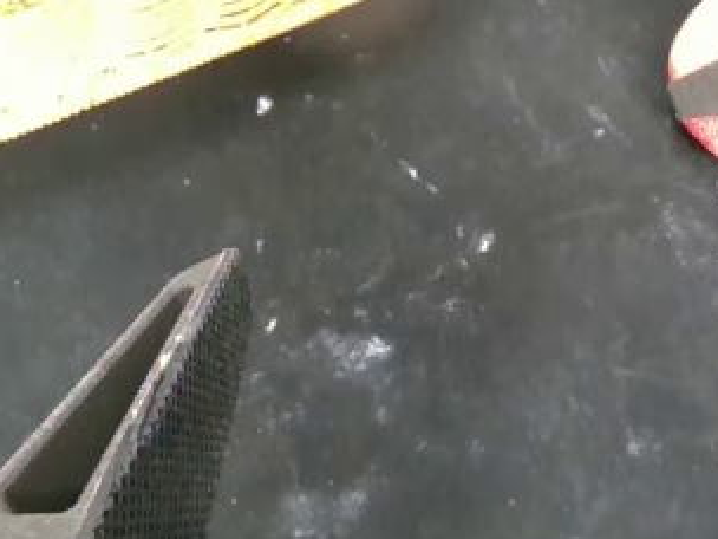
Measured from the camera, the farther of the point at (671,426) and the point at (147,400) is the point at (671,426).
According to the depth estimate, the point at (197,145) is 0.269 meters from the camera.
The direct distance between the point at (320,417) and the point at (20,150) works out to 0.129 meters.
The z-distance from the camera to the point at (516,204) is 0.273 meters.
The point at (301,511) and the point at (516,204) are 0.128 meters apart.
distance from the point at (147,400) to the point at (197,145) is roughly 0.192 meters
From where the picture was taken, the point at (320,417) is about 0.243 meters away.
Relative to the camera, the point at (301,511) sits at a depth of 0.233 meters.
